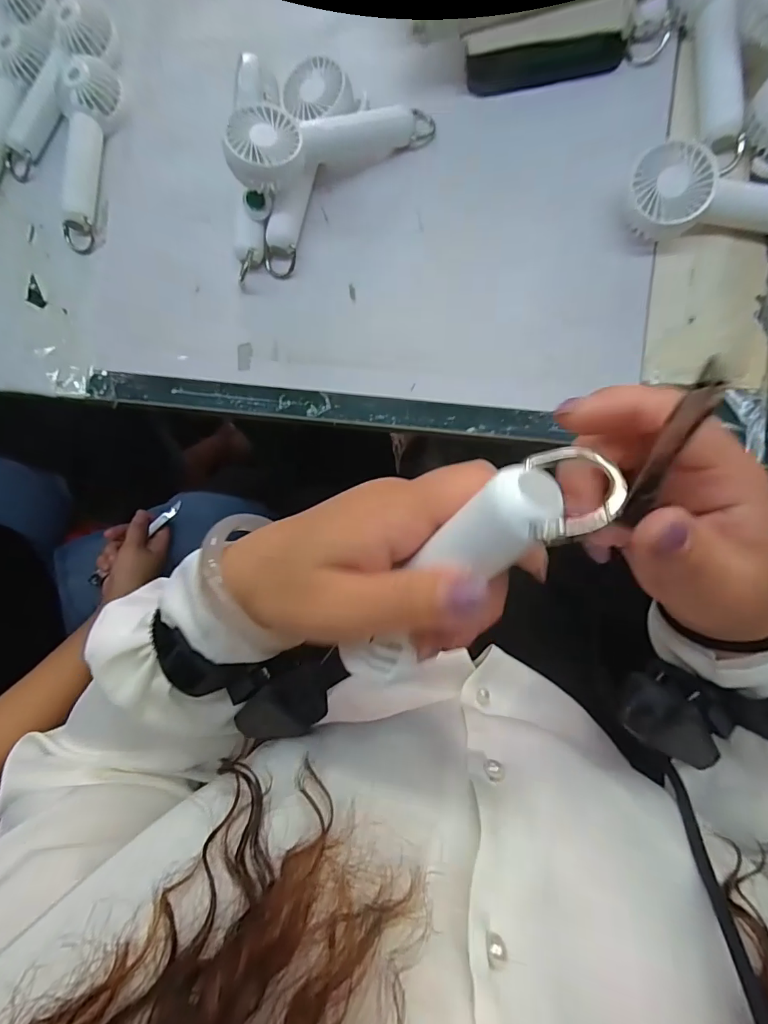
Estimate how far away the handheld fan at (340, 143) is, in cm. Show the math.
Opposite edges: (225, 129), (432, 134)
Physical span ≈ 16.2 cm
Span in the image = √((432 - 225)² + (134 - 129)²) = 207 px
Focal length ≈ 450 px
Depth = focal length · physical span / span in the image = 450 · 16.2 / 207 = 35.2 cm
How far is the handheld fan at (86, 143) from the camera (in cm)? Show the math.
Opposite edges: (94, 56), (91, 252)
Physical span ≈ 17.2 cm
Span in the image = √((94 - 91)² + (252 - 56)²) = 196 px
Depth = focal length · physical span / span in the image = 450 · 17.2 / 196 = 39.5 cm
